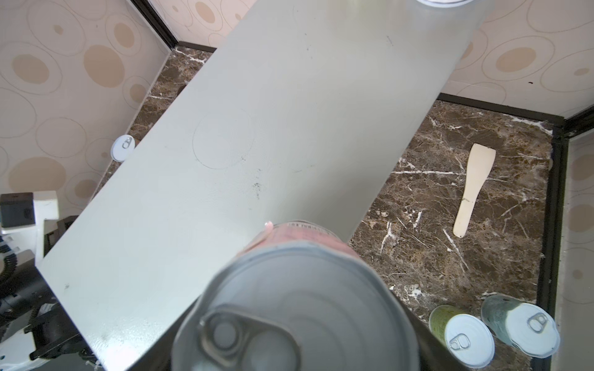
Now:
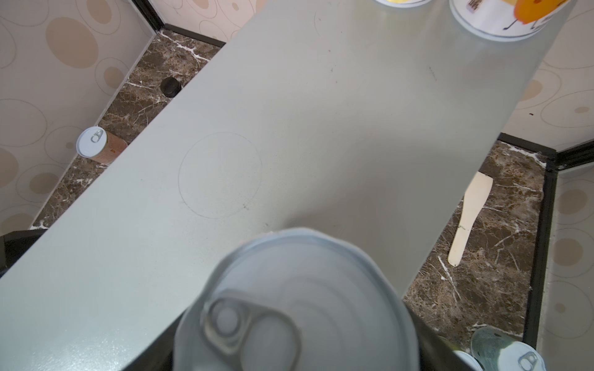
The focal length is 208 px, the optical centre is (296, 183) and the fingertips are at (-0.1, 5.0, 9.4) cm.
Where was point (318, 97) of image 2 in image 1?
[297, 72]
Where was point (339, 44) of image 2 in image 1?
[314, 28]
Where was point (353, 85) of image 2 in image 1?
[325, 59]
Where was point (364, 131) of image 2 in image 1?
[334, 94]
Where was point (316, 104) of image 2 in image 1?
[295, 78]
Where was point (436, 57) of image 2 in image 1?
[393, 28]
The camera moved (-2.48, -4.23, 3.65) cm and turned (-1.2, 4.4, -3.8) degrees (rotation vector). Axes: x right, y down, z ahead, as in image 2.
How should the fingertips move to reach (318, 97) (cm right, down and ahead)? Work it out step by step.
In image 1: (297, 72)
Lens distortion: small, but non-square pixels can throw off triangulation
Depth ≈ 15.9 cm
Right of the camera ≈ 1.6 cm
Down from the camera ≈ -6.1 cm
From the fingertips = (right, down, depth) - fingertips = (1.6, -6.1, 15.9) - (-0.1, 5.0, 9.4) = (1.7, -11.1, 6.5) cm
Between the fingers? no
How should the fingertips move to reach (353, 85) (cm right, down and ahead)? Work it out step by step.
In image 1: (325, 59)
Lens distortion: small
Without the rotation = (325, 59) rotated by (1.2, -4.4, 3.8) degrees = (317, 56)
Disparity in x = 317 - 353 = -36 px
Pixels from centre = 317 - 296 = 21 px
Depth = (focal length × move right - pixels from centre × move ahead) / disparity = (208 × (-2.48) - 21 × 3.65) / (-36) = (-515.84 - 76.65) / (-36) = -592.49 / (-36) = 16.5 cm
Right of the camera ≈ 4.5 cm
Down from the camera ≈ -7.3 cm
From the fingertips = (right, down, depth) - fingertips = (4.5, -7.3, 16.5) - (-0.1, 5.0, 9.4) = (4.6, -12.3, 7.1) cm
Between the fingers? no
